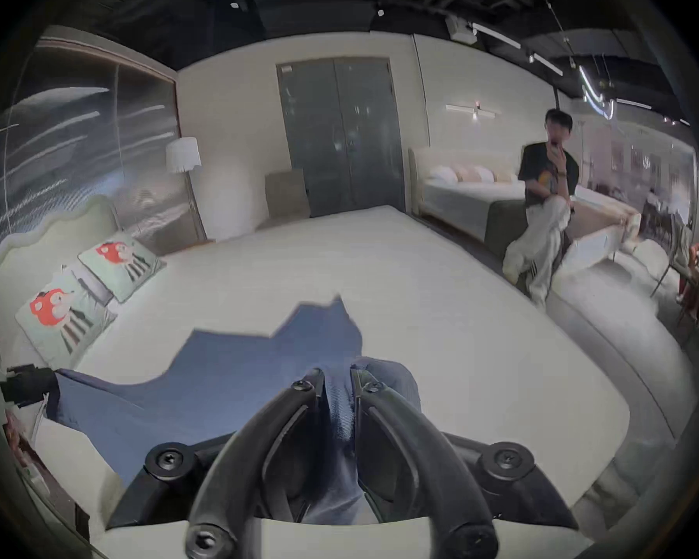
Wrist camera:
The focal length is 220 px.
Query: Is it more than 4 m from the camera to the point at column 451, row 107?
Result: no
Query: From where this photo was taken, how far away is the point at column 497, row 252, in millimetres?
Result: ~1457 mm
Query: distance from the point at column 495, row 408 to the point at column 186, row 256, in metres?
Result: ~1.461 m
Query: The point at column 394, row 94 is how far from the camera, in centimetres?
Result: ~216.2 cm
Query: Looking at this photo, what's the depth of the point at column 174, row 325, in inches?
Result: ~19.9 in
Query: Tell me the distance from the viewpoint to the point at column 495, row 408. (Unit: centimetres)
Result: ~24.7 cm
